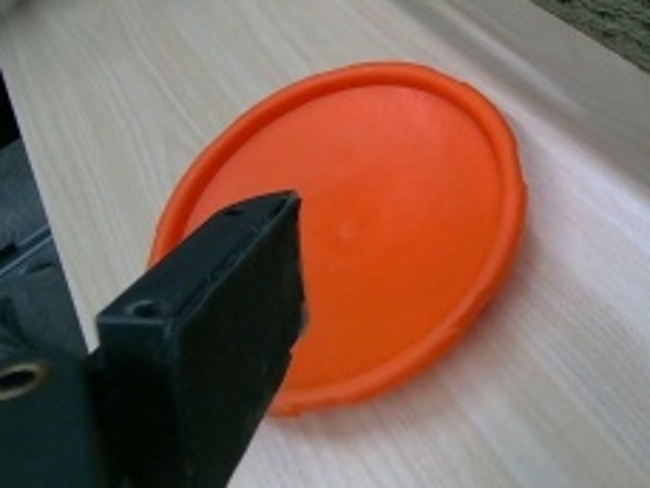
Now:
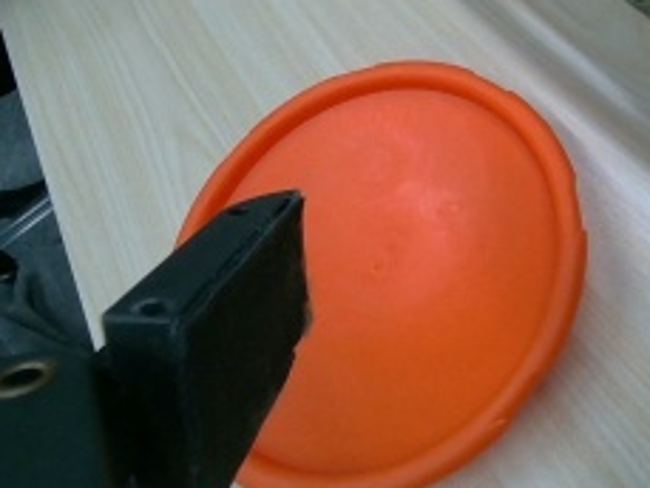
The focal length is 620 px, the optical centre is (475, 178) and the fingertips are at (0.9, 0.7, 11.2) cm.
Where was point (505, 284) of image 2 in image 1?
[456, 233]
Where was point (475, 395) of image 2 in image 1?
[430, 319]
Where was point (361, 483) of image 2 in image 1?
[331, 389]
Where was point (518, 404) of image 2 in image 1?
[469, 317]
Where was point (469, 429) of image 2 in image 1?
[426, 340]
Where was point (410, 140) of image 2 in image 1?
[375, 127]
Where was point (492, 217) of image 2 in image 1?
[446, 183]
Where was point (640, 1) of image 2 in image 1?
[569, 15]
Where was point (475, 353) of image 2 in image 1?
[430, 288]
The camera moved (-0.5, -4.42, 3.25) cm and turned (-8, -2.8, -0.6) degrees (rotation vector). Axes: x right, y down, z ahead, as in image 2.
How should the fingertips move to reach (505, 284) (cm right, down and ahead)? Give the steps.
Match in image 1: (456, 233)
Lens distortion: small
Corrected for the turn = (456, 233) rotated by (8, 2.8, 0.6) degrees = (486, 146)
Parallax in y = 146 - 284 = -138 px
Pixels from centre = 146 - 178 = -32 px
Depth = (focal length * move down - pixels from centre * move ahead) / parallax = (620 * (-4.42) - (-32) * 3.25) / (-138) = (-2740.4 - (-104)) / (-138) = -2636.4 / (-138) = 19.1 cm
Right of the camera = (x - centre x) * depth / focal length = (505 - 475) * 19.1 / 620 = 0.9 cm
Down from the camera = (y - centre y) * depth / focal length = (284 - 178) * 19.1 / 620 = 3.3 cm
From the fingertips = (right, down, depth) - fingertips = (0.9, 3.3, 19.1) - (0.9, 0.7, 11.2) = (0.0, 2.6, 7.9) cm
Between the fingers? no
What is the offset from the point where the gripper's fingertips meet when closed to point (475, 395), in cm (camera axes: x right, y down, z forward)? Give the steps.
Match in image 1: (430, 319)
Lens distortion: small
Corrected for the turn = (430, 319) rotated by (8, 2.8, 0.6) degrees = (460, 230)
Parallax in y = 230 - 395 = -165 px
Pixels from centre = 230 - 178 = 52 px
Depth = (focal length * move down - pixels from centre * move ahead) / parallax = (620 * (-4.42) - 52 * 3.25) / (-165) = (-2740.4 - 169) / (-165) = -2909.4 / (-165) = 17.6 cm
Right of the camera = (x - centre x) * depth / focal length = (475 - 475) * 17.6 / 620 = 0.0 cm
Down from the camera = (y - centre y) * depth / focal length = (395 - 178) * 17.6 / 620 = 6.2 cm
From the fingertips = (right, down, depth) - fingertips = (0.0, 6.2, 17.6) - (0.9, 0.7, 11.2) = (-0.9, 5.5, 6.4) cm
Between the fingers? no
